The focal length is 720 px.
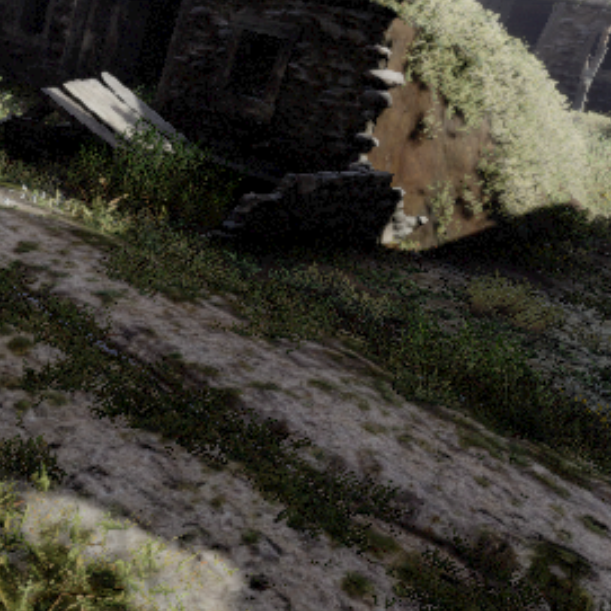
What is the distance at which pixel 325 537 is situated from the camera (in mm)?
3317

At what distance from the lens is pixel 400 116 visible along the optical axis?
33.3ft

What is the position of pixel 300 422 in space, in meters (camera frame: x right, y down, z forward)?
(-0.06, 0.70, 4.32)

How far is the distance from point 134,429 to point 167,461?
292 mm

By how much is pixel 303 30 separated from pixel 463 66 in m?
2.42

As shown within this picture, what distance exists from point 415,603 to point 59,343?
8.01 ft

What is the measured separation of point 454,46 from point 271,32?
261cm

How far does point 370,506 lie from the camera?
3.62 m

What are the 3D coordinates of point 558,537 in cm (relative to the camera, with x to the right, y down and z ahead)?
(125, 122, 405)

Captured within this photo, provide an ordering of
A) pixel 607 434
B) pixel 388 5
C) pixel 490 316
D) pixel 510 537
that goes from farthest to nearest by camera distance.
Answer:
pixel 388 5, pixel 490 316, pixel 607 434, pixel 510 537

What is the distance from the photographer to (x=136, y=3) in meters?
12.7

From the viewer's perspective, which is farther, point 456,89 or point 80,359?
point 456,89

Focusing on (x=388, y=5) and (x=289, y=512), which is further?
(x=388, y=5)

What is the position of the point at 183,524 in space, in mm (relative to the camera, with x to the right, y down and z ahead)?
(-528, 937, 2996)

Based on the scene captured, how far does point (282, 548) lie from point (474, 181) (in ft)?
29.8

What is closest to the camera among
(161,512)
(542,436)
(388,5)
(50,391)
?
(161,512)

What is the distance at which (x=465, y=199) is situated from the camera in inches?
441

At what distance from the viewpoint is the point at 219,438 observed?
12.6 ft

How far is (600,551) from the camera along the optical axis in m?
4.06

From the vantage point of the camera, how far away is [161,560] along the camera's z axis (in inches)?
107

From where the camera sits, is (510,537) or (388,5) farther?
(388,5)

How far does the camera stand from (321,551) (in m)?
3.20

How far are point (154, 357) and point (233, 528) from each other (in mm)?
1651
